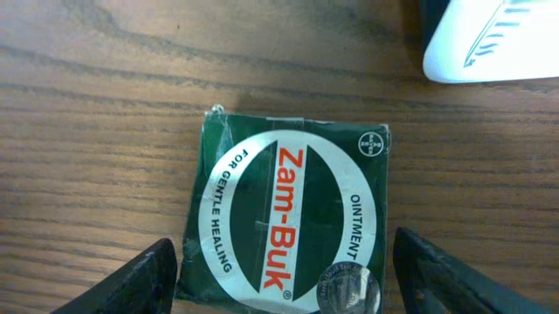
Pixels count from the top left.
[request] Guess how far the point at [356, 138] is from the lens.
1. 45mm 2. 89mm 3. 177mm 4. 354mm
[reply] 2
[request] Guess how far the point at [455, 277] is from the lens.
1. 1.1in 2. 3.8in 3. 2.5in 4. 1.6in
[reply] 3
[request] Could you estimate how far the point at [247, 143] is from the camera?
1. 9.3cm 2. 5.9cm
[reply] 1
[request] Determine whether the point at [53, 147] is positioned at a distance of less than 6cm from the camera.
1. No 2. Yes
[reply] 1
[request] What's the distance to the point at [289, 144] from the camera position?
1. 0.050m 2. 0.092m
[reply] 2
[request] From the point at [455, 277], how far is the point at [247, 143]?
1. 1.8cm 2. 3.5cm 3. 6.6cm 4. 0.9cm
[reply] 3
